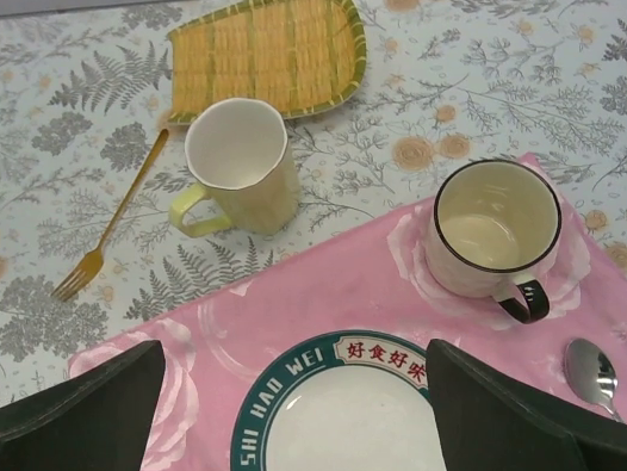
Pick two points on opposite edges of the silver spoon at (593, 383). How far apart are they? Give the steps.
Physical size ≈ 3.5 cm
Edge pixels: (580, 397), (612, 365)
Apparent size = √((612 - 580)² + (397 - 365)²) = 45 px
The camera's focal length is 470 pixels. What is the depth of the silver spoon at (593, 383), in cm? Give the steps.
Distance = focal length · physical size / apparent size = 470 · 3.5 / 45 = 36.6 cm
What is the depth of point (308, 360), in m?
0.397
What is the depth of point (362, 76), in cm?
45.7
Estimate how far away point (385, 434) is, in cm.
37.8
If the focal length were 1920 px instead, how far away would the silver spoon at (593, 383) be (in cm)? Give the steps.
Distance = focal length · physical size / apparent size = 1920 · 3.5 / 45 = 149.3 cm
